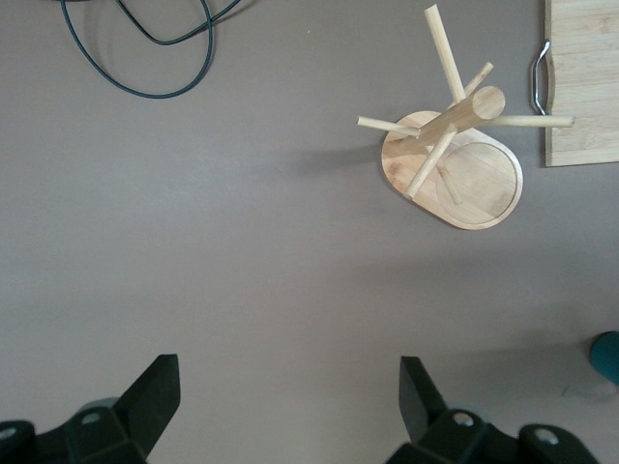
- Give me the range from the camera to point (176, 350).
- around 24.0in
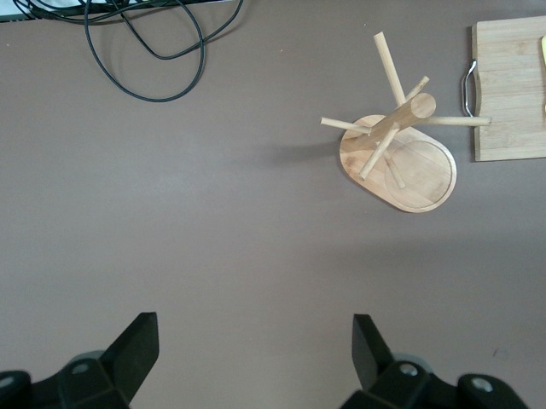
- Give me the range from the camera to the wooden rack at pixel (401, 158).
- around 23.3in
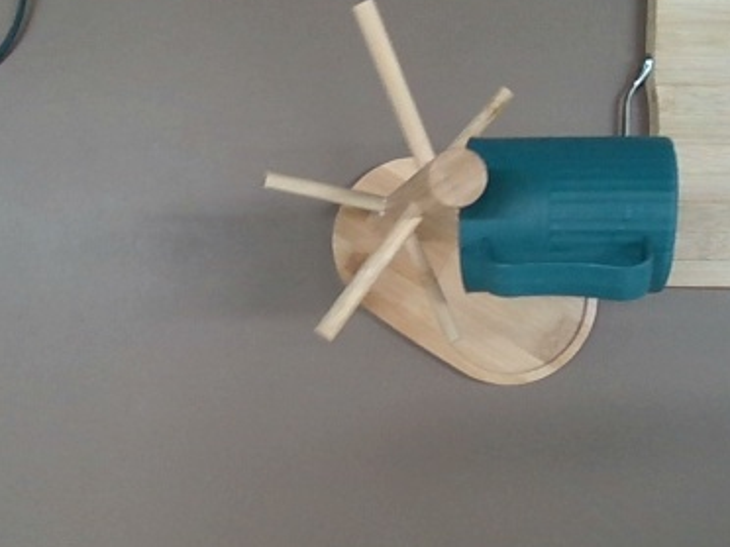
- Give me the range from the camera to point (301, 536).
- around 23.6in
